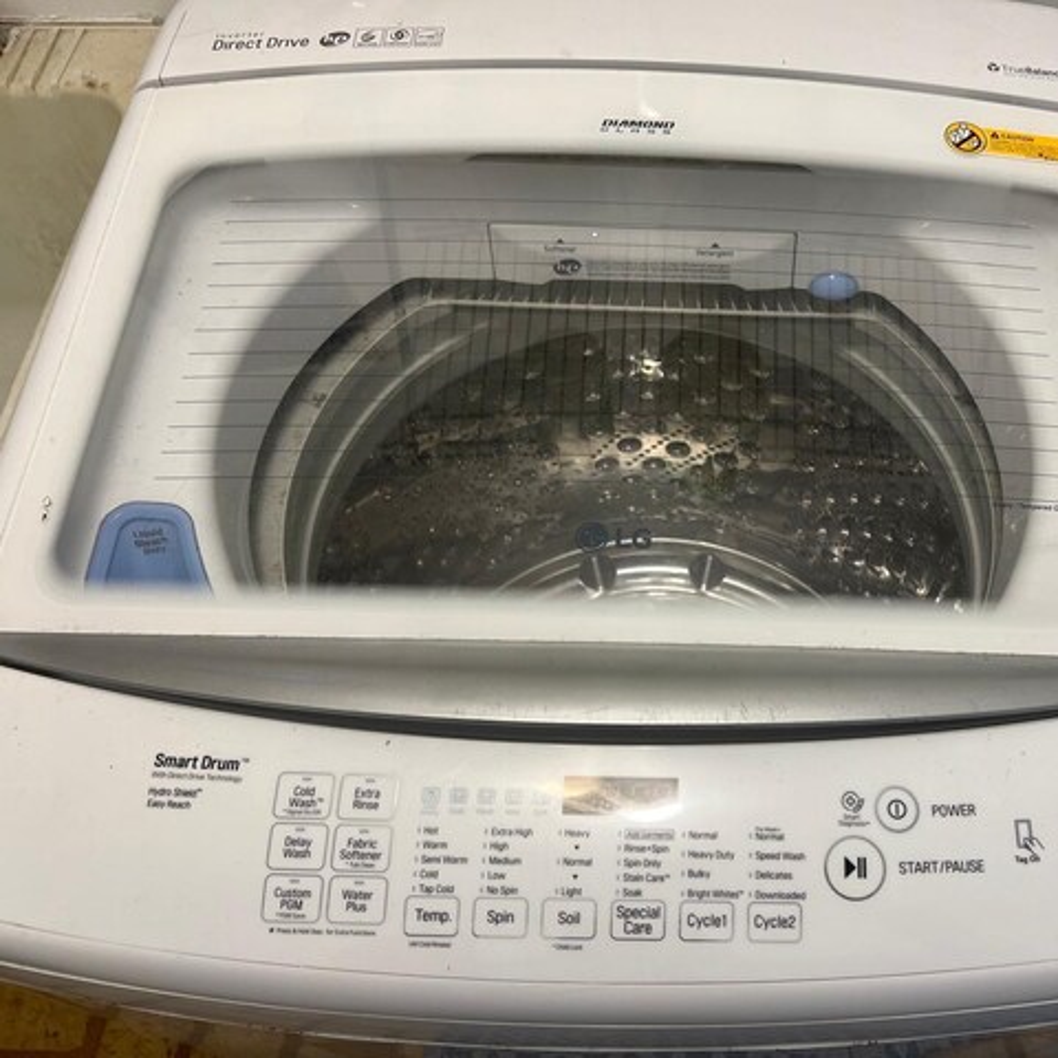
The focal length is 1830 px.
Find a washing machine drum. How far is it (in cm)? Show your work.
Pixel: (629, 446)
Opposite edges: (265, 439), (992, 452)
Size in pixels = sqrt((992 - 265)^2 + (452 - 439)^2) = 727 px
True size ≈ 47.6 cm
Distance = focal length * true size / size in pixels = 1830 * 47.6 / 727 = 119.8 cm
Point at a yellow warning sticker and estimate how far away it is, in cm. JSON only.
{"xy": [1017, 144], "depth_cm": 116.6}
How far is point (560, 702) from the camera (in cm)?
98.9
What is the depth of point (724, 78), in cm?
117.0
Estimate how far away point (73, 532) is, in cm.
104.0
